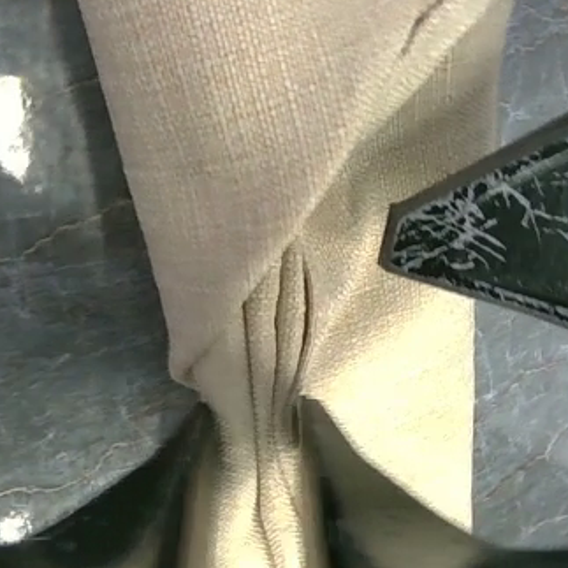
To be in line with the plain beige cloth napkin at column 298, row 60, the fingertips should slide 0.007 m right.
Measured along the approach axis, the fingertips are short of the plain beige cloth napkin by 0.020 m.
